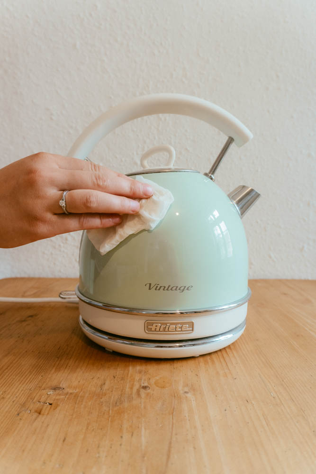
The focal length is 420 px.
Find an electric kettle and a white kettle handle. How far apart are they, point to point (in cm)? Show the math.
Electric kettle: at (174, 255), depth ≈ 37.0 cm
White kettle handle: at (158, 108), depth ≈ 45.5 cm
Offset in the image plane ≈ 15.7 cm
Depth offset = 45.5 - 37.0 = 8.5 cm
Distance = √(offset in the image plane² + depth offset²) = √(15.7² + 8.5²) = 17.9 cm
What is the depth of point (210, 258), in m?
0.380
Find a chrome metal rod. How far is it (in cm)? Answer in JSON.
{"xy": [219, 158], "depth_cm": 47.4}
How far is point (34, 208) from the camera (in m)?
0.363
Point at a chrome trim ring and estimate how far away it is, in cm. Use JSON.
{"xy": [162, 312], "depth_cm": 37.1}
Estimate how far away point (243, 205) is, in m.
0.467
